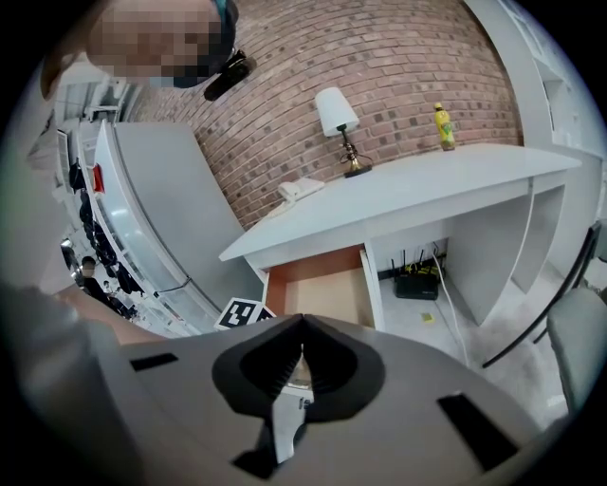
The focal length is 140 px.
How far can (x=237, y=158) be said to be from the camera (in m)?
0.75

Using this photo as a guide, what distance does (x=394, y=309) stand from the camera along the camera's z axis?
725mm

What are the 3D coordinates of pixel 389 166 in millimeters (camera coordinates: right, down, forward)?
(342, -319, 500)

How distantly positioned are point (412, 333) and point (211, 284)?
3.456 ft

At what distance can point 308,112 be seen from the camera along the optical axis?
570 mm

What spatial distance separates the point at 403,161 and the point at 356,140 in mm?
262

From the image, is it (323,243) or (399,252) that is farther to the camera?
(399,252)

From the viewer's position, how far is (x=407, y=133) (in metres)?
0.53

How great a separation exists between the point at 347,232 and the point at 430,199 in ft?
0.52

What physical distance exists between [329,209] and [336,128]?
0.49 m

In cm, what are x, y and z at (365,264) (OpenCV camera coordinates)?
(13.4, 4.8, 30.9)

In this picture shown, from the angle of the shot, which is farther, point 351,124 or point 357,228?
point 351,124

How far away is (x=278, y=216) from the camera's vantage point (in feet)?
1.45

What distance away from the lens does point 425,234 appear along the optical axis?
0.71 m

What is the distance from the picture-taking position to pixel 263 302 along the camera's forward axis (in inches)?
14.88

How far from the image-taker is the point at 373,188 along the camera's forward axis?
0.30 metres

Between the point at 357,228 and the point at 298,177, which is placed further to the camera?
the point at 298,177
